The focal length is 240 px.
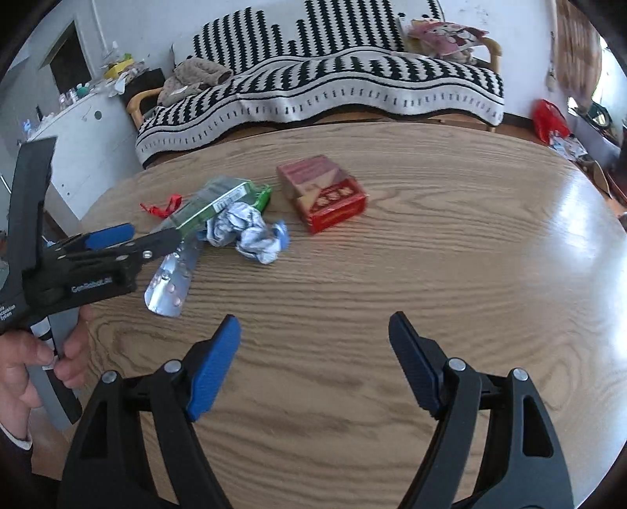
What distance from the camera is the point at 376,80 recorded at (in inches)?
25.35

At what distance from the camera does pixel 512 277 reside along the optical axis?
14.9cm

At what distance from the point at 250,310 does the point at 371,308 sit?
3.57 inches

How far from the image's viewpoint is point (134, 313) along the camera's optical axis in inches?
7.66

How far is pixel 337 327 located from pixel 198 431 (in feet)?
0.424

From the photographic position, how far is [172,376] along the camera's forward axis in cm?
6.3

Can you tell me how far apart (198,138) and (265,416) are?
1.031 m

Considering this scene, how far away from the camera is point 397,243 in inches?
7.54

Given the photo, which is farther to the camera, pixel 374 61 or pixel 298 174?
pixel 374 61

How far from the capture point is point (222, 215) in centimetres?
19.7

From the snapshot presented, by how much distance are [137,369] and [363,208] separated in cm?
25.8

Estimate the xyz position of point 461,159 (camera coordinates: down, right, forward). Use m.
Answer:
(-0.126, 0.191, 0.252)

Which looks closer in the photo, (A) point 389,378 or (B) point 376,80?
(A) point 389,378

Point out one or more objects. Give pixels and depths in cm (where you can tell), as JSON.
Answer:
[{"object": "white cabinet", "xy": [78, 137]}, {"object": "cigarette box", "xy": [323, 195], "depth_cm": 20.6}, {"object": "medicine box", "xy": [211, 206], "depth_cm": 19.5}]

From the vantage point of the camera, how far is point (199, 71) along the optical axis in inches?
35.97

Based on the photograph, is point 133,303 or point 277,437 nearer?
point 277,437

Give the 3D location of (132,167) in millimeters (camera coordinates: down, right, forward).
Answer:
(-619, -1266, 1227)

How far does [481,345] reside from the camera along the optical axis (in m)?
0.127
